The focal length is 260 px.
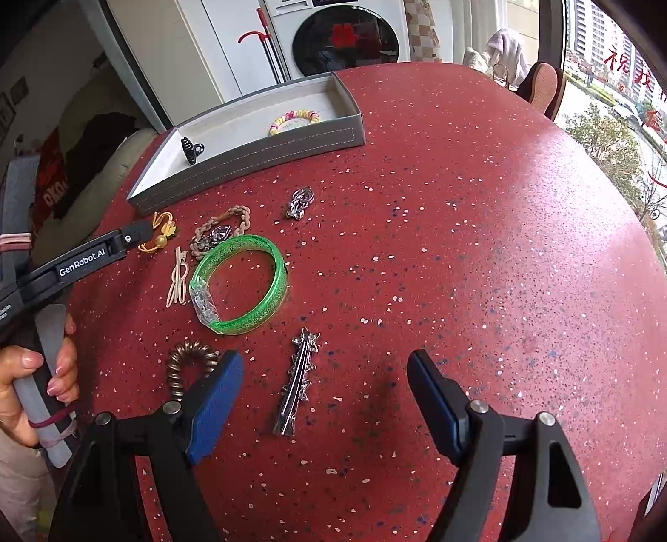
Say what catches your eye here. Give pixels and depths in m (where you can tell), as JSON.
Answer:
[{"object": "silver star-tipped hair clip", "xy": [297, 383], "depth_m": 0.131}, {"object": "bronze coil hair tie", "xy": [190, 358]}, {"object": "beige hair clip", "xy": [178, 277], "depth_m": 0.197}, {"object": "green glitter bangle", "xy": [240, 285]}]

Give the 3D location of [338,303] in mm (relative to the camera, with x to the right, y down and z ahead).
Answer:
(3, 20, 161)

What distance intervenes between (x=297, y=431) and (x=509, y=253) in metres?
0.181

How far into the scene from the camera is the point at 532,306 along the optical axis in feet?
0.436

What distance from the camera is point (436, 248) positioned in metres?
0.169

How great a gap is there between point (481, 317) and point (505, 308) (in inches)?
0.76

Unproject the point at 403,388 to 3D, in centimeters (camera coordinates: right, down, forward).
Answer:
(3.8, 6.2, 12.7)

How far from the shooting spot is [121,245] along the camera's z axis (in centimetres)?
13.3

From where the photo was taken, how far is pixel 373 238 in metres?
0.183

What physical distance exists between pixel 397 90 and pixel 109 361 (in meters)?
0.509

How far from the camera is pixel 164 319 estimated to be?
0.180 meters

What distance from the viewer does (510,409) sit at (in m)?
0.106

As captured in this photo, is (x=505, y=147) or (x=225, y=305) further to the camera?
(x=505, y=147)

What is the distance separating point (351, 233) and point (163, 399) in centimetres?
18.6

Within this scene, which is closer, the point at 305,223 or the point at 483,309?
the point at 483,309

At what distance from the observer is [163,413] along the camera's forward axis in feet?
0.203

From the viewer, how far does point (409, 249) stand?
0.173 m

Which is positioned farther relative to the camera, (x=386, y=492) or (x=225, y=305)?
(x=225, y=305)
